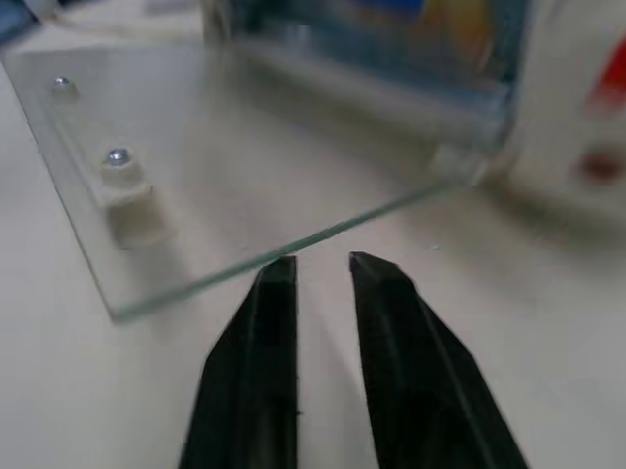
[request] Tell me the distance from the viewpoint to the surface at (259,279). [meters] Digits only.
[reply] 0.083
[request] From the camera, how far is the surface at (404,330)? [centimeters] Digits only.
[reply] 6.8
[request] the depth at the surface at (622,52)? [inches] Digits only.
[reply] 4.9
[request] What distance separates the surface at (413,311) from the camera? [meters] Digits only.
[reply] 0.072
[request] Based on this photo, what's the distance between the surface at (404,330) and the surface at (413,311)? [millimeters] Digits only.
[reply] 6
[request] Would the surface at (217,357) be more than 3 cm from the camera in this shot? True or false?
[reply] True
